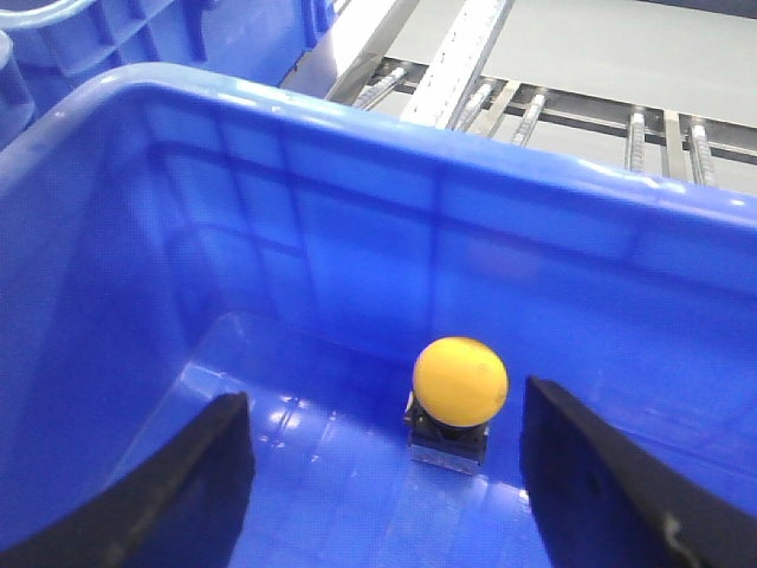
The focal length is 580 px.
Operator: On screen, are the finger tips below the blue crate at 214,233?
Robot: yes
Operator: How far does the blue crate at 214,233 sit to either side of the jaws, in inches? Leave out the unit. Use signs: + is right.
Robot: -3.3
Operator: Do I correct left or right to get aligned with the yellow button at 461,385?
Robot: right
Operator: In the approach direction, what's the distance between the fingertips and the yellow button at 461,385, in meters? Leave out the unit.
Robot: 0.106
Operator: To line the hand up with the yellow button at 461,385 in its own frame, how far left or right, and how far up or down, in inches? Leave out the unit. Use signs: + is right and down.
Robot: 1.2, 2.1
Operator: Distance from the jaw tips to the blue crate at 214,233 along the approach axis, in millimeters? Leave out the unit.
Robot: 182
